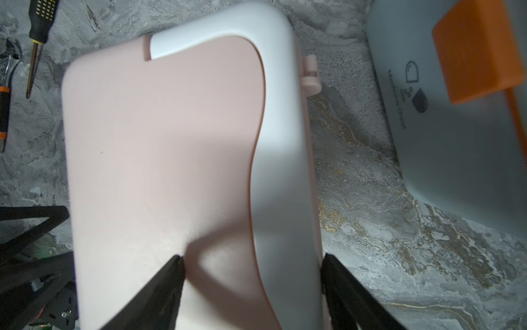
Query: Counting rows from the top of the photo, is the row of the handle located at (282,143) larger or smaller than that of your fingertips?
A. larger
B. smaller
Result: B
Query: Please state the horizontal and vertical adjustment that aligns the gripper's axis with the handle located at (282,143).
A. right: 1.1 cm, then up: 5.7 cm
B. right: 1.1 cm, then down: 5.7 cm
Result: A
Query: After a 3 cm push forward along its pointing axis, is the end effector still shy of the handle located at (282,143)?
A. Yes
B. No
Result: B
